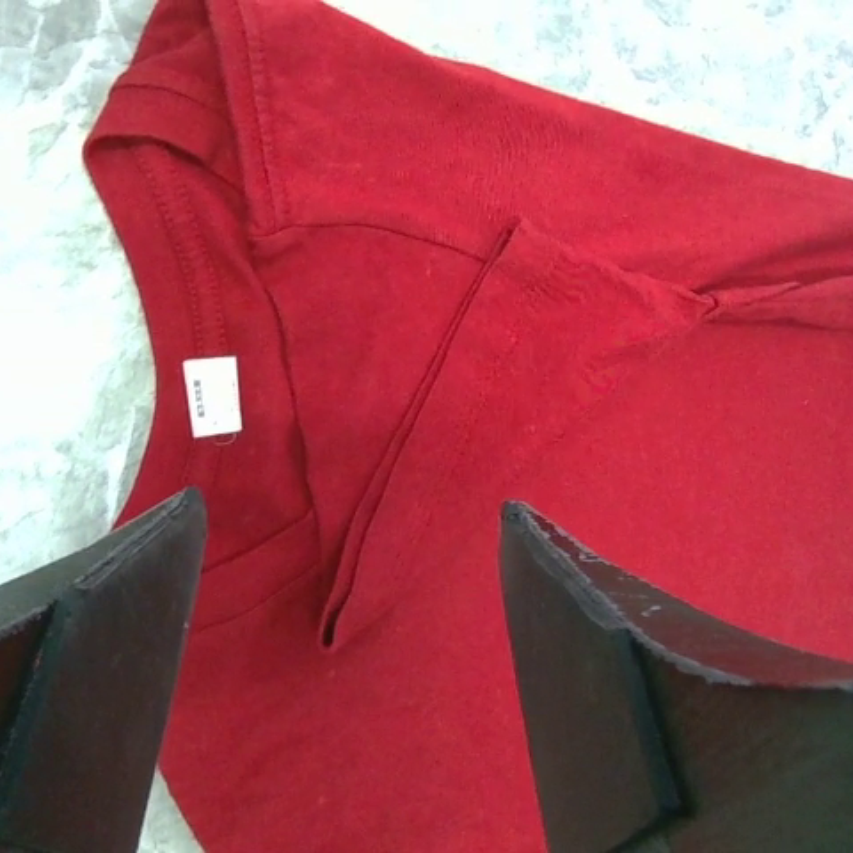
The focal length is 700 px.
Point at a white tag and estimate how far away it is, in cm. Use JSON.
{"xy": [212, 393], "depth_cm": 23.5}
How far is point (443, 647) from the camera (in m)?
0.280
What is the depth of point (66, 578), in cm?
9.7
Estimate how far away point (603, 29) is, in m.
0.315
